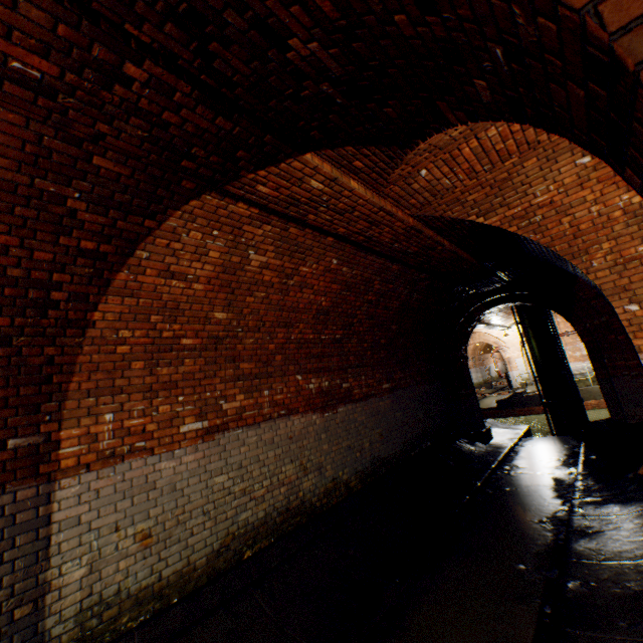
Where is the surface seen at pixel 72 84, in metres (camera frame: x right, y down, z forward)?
(-1.55, -1.47, 2.00)

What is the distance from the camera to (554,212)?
4.32 m

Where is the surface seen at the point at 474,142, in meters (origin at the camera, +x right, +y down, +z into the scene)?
(1.61, -1.88, 3.37)

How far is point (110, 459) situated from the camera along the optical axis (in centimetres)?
344

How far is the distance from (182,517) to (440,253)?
18.9 feet

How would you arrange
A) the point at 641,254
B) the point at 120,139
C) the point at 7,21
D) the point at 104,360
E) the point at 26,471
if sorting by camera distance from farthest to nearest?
the point at 641,254, the point at 104,360, the point at 26,471, the point at 120,139, the point at 7,21

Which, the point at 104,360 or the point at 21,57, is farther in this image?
the point at 104,360

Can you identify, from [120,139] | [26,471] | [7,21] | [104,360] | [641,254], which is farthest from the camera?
[641,254]

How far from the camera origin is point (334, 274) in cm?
563

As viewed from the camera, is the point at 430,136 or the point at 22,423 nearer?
the point at 430,136

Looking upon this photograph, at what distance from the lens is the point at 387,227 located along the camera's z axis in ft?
15.2

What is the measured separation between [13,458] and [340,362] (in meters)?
4.98

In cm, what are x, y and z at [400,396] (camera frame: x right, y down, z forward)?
(205, 195, 837)

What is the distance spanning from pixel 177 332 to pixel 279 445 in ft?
7.94

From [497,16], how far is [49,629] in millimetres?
5039

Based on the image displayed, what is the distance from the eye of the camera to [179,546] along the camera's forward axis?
372cm

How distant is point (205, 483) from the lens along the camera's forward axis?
4121 mm

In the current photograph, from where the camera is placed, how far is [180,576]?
364cm

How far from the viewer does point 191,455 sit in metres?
4.08

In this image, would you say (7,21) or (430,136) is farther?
(430,136)

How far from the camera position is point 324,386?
20.5 ft

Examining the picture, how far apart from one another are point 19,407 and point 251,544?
3203 mm

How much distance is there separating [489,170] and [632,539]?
4.84m
